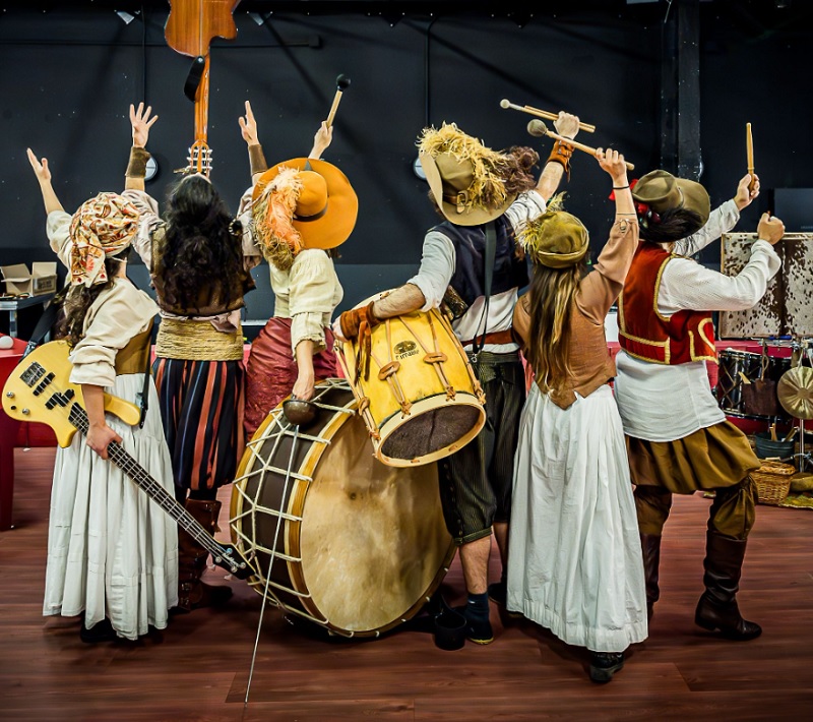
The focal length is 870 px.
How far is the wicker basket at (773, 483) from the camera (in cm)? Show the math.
Edges: (773, 461), (773, 505)
True size ~ 23.5 cm
Size in pixels = 505 - 461 = 44 px
Distance from the camera = focal length * true size / size in pixels = 870 * 23.5 / 44 = 464.7 cm
